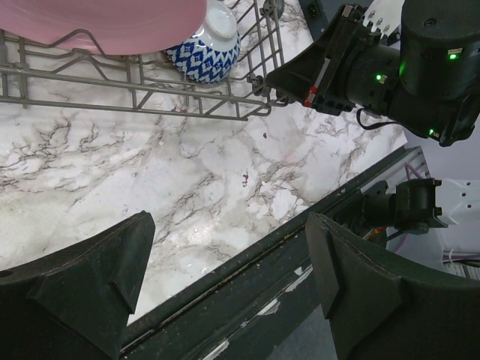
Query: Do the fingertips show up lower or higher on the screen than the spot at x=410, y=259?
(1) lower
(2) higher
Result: 2
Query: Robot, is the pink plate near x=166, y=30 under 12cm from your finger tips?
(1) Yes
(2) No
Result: 2
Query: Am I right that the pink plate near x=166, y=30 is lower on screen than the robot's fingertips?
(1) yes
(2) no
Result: 2
